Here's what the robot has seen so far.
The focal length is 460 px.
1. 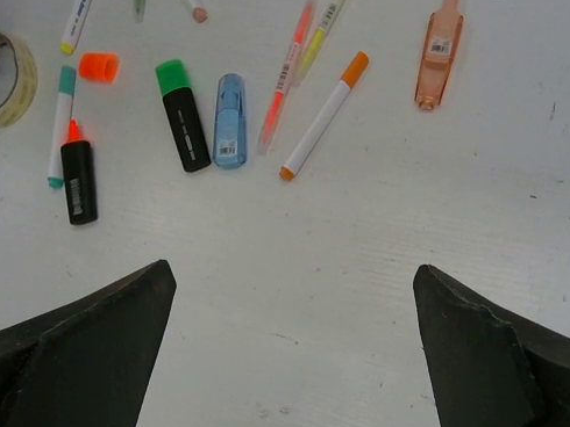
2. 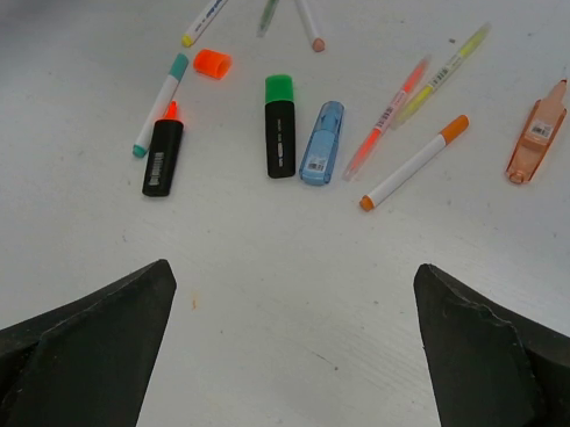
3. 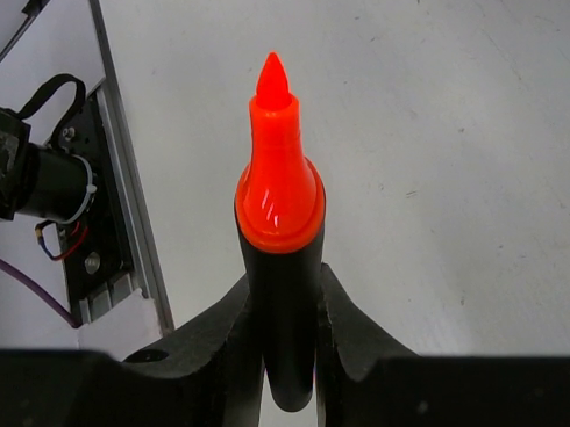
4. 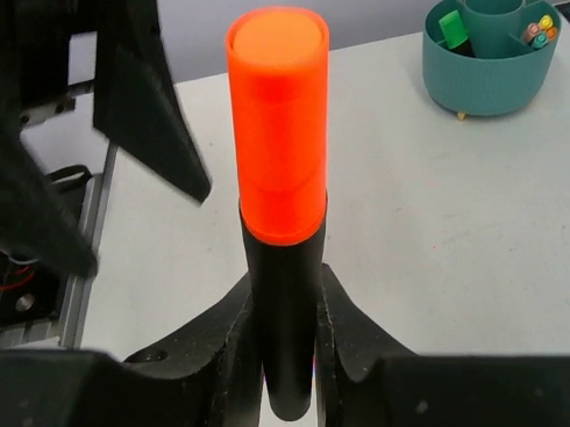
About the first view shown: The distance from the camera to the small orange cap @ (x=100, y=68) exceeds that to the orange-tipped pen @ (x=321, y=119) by 2.6 inches.
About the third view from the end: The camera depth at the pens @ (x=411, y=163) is 14.7 inches.
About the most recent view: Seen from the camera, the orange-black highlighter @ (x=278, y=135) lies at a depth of 2.7 inches.
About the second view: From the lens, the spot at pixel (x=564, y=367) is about 2.6 inches away.
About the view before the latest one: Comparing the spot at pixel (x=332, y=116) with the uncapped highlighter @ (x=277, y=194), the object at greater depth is the spot at pixel (x=332, y=116).
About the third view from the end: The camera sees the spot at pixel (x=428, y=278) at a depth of 5.3 inches.
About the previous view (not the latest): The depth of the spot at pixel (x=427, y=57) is 10.7 inches.
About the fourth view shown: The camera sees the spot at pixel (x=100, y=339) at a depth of 18.4 inches.
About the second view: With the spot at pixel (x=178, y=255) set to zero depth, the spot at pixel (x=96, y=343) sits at -11.1 inches.
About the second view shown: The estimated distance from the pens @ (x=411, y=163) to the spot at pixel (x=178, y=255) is 8.2 inches.
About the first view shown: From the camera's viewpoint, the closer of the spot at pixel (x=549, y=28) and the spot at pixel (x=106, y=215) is the spot at pixel (x=549, y=28).
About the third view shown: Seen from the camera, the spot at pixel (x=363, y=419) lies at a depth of 1.7 inches.
